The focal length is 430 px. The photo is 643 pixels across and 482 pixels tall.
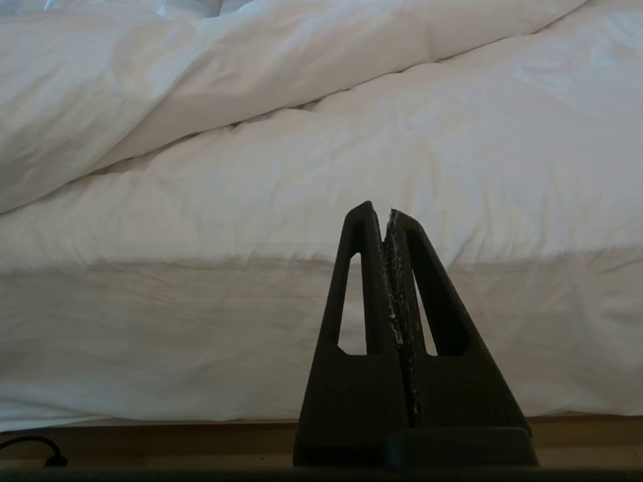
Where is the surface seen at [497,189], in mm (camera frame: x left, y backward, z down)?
(-151, -364, -44)

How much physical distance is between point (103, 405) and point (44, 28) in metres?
0.368

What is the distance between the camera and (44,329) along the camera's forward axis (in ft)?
1.385

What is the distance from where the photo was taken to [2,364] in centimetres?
45.0

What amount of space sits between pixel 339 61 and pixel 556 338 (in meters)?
0.344

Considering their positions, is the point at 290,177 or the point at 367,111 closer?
the point at 290,177

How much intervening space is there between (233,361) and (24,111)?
0.873ft

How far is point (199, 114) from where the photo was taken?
398mm

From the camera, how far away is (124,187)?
389 millimetres

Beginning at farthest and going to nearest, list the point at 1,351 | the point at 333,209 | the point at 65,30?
the point at 1,351
the point at 65,30
the point at 333,209

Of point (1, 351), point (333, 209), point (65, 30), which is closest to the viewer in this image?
point (333, 209)

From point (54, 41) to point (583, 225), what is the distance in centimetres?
47.1

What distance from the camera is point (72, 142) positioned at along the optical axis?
364 mm

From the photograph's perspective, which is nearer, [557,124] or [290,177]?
[290,177]

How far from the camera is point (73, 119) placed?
1.174 ft

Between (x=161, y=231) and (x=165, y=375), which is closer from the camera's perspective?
(x=161, y=231)

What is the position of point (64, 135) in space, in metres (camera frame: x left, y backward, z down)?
(0.203, -0.359, -0.083)

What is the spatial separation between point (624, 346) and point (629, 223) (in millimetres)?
117

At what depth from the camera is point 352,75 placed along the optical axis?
0.472m

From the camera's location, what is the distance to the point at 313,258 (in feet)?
1.161

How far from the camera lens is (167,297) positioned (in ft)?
1.275

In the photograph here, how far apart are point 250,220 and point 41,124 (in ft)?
0.567

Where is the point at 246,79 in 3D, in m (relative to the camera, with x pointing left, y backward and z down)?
(0.069, -0.409, -0.149)
